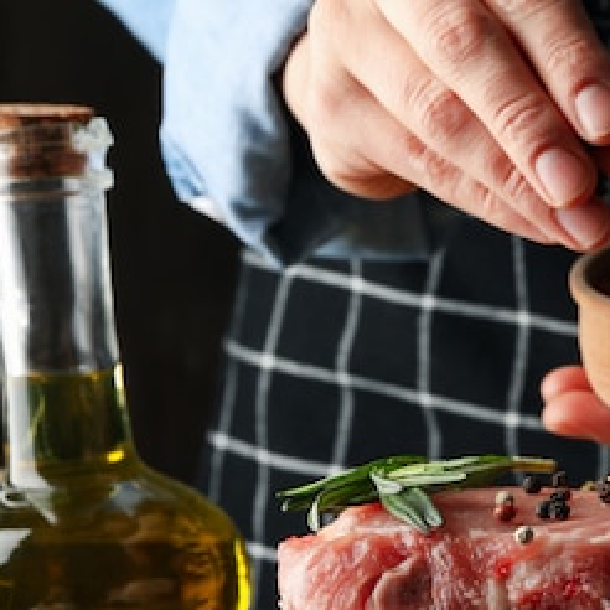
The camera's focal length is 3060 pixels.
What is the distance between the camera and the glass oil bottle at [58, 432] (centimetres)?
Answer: 86.3 centimeters
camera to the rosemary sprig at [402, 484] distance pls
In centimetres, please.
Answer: 82.6 centimeters
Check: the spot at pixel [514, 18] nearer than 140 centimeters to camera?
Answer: yep
